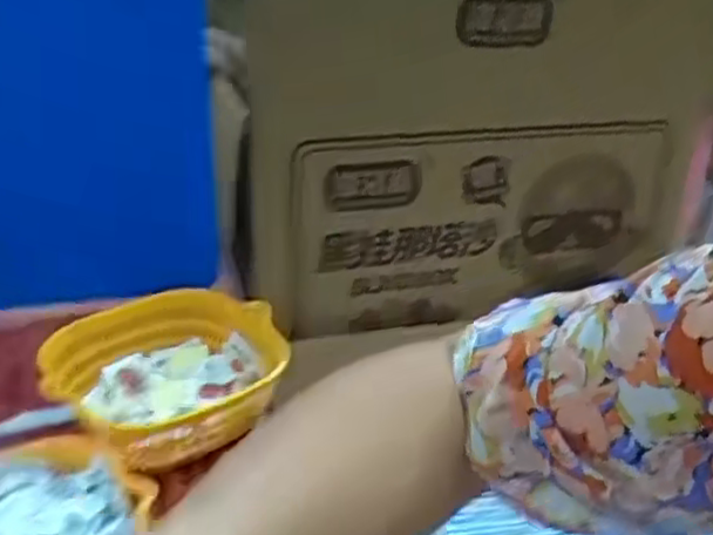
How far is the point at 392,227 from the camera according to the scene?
0.844 m

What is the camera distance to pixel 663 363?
0.832 feet

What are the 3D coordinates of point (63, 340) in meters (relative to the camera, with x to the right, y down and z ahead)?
(-0.210, 0.053, 0.562)

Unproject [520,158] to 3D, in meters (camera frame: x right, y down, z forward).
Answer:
(0.179, -0.118, 0.860)

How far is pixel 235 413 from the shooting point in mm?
517

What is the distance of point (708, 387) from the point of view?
248mm

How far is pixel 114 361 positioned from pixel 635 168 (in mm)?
641

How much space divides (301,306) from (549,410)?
0.573 m

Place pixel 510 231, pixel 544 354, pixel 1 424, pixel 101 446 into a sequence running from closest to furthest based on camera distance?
pixel 544 354 → pixel 101 446 → pixel 1 424 → pixel 510 231

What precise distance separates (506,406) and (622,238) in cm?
73.1

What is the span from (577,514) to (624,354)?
0.079 meters

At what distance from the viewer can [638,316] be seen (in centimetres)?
26.9

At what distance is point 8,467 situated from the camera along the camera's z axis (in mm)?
446

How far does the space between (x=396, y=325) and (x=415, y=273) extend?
0.067 m

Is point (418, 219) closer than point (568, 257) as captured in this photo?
Yes

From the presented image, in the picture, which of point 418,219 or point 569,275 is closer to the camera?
point 418,219

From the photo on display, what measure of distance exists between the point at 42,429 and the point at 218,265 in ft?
0.769

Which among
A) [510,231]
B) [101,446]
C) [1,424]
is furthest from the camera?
[510,231]

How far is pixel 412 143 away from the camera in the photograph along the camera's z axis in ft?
2.657

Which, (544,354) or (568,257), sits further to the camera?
(568,257)

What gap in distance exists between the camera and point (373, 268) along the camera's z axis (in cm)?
85.2

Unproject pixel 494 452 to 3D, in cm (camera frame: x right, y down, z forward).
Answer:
(5.3, 7.0, 30.0)

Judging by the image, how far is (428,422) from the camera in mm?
310
